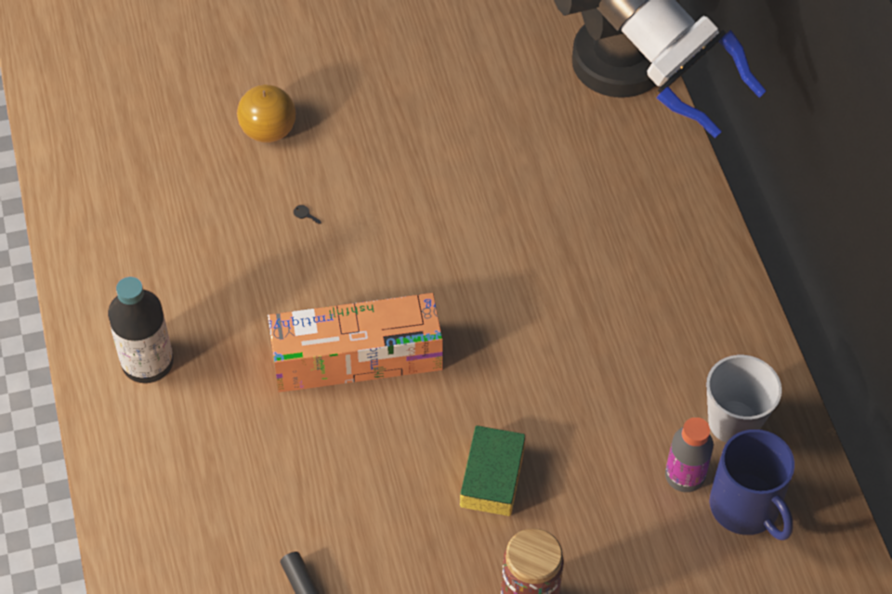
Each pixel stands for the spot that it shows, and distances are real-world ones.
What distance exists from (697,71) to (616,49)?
19.7 centimetres

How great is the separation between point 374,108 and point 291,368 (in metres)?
0.454

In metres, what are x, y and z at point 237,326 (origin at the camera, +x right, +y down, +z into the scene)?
(-0.258, 0.036, 2.241)

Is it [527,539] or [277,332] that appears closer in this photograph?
[527,539]

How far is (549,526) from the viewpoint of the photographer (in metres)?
2.092

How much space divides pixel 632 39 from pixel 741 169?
441 millimetres

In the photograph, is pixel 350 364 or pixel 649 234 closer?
pixel 350 364

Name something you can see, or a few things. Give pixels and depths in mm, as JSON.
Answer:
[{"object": "cup", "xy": [741, 395], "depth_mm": 2174}, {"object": "bottle", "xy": [139, 332], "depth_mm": 2101}]

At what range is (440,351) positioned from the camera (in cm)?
217.1

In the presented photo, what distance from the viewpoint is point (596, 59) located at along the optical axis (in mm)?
2441

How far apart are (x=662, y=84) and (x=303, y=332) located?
0.512 m

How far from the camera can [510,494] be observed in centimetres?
207.5

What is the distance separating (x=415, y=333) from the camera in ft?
7.065

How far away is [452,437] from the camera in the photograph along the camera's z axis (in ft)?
7.075

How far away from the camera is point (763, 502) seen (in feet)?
6.630

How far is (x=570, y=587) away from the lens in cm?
205.0

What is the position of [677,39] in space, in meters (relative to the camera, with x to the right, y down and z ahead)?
(0.263, -0.293, 2.056)

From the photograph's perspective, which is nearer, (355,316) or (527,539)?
(527,539)
